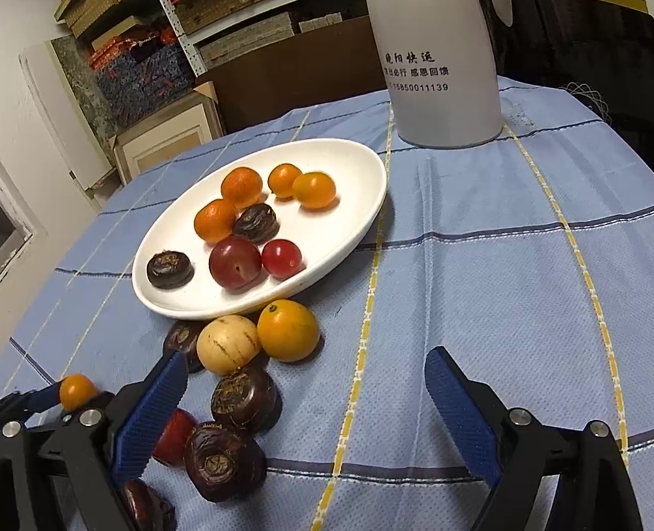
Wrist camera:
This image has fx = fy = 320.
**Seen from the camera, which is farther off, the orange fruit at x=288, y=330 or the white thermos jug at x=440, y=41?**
The white thermos jug is deeper.

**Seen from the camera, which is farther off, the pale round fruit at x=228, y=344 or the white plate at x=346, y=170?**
The white plate is deeper.

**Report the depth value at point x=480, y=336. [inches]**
Point x=480, y=336 sits about 6.5 in away.

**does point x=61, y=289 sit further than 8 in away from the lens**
yes

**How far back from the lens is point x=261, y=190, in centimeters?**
Point x=261, y=190 sits about 33.1 cm away.

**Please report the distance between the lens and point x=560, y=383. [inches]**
5.0 in from the camera.

